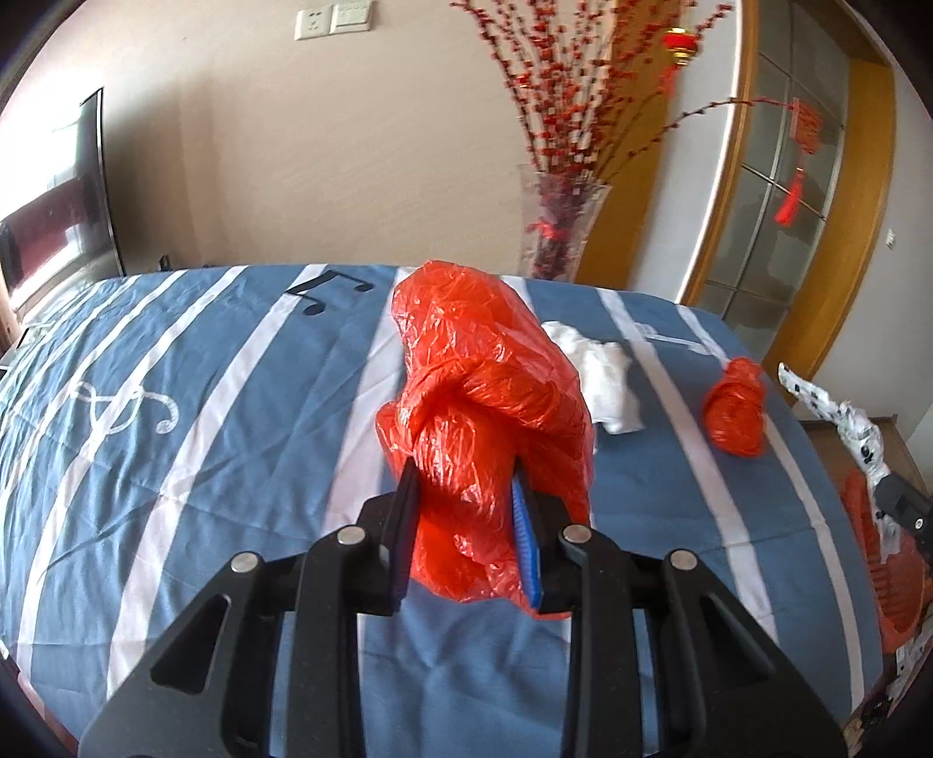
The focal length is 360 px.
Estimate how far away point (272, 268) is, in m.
0.432
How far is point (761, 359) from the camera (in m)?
1.392
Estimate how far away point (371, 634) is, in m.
0.140
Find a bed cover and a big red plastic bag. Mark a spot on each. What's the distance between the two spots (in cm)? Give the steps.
Bed cover: at (186, 419), depth: about 22.2 cm
Big red plastic bag: at (490, 393), depth: about 11.8 cm
Offset in the image plane: about 23.2 cm
Depth offset = 22.2 - 11.8 = 10.4 cm
Distance = sqrt(offset in the image plane^2 + depth offset^2) = sqrt(23.2^2 + 10.4^2) = 25.4 cm
